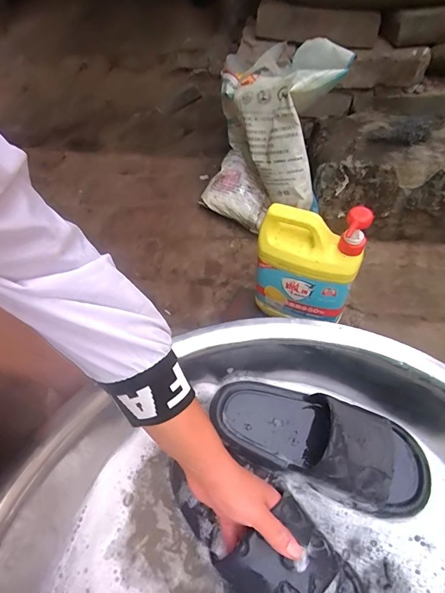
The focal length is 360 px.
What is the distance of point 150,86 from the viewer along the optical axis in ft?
3.910

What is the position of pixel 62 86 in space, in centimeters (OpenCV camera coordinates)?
(-53.1, -69.6, 120.7)

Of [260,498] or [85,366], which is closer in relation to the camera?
[85,366]

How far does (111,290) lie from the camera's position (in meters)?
0.307

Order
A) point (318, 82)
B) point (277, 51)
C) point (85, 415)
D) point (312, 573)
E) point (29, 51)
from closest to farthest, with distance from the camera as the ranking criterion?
point (312, 573) < point (85, 415) < point (318, 82) < point (277, 51) < point (29, 51)

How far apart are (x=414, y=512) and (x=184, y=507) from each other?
0.262 meters

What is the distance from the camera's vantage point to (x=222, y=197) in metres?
0.783

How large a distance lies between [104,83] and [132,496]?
1.254 m

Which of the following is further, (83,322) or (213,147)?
(213,147)

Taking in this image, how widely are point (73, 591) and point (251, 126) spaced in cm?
72.4

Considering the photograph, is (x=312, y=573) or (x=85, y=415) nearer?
(x=312, y=573)

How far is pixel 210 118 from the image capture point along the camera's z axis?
1.054 meters

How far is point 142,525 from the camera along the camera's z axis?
1.399 feet

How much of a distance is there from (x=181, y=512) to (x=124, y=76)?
1281mm

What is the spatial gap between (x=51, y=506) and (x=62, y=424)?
0.298ft

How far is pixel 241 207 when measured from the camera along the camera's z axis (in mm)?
762

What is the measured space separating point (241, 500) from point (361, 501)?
14.7cm

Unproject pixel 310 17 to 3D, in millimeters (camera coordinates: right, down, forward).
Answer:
(159, -507, 662)

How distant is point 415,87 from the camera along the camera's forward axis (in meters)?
0.701

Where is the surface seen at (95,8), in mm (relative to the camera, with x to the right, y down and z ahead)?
(-570, -1299, 1641)

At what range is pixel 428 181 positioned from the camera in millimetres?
621

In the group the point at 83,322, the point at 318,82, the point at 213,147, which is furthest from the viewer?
the point at 213,147

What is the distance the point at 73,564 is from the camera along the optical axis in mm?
413
